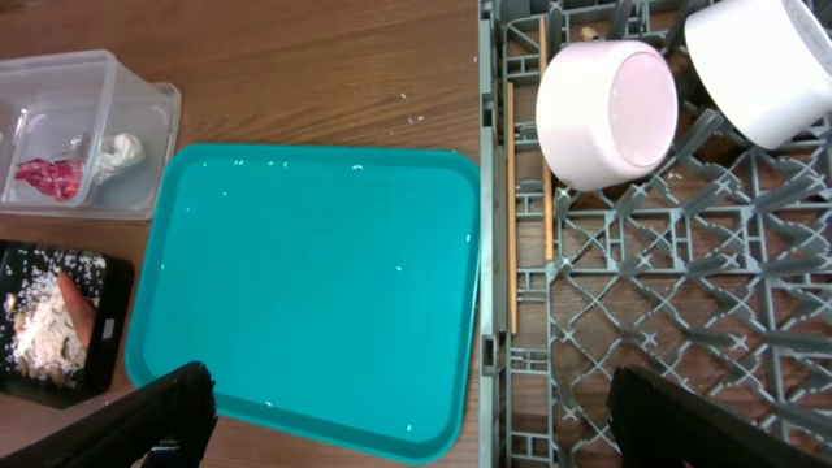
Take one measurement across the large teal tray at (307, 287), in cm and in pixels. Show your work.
Real size: about 30.4 cm
Edge pixels: (288, 430), (325, 148)
Size in the image = sqrt((325 - 288)^2 + (430 - 148)^2) = 284 px
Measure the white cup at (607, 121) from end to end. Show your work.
Real size: about 10.3 cm
Edge pixels: (599, 42), (615, 184)
Size in the image = sqrt((615 - 599)^2 + (184 - 42)^2) = 143 px
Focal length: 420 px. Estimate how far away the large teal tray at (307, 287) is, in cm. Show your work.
Distance from the camera = focal length * real size / size in the image = 420 * 30.4 / 284 = 45.0 cm
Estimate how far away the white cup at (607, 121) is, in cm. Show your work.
Distance from the camera = focal length * real size / size in the image = 420 * 10.3 / 143 = 30.3 cm
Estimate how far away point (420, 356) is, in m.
0.414
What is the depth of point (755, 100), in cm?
27.7
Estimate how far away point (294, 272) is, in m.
0.471
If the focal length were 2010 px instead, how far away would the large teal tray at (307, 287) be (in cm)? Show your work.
Distance from the camera = focal length * real size / size in the image = 2010 * 30.4 / 284 = 215.2 cm
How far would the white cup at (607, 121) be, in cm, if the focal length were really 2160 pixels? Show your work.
Distance from the camera = focal length * real size / size in the image = 2160 * 10.3 / 143 = 155.6 cm
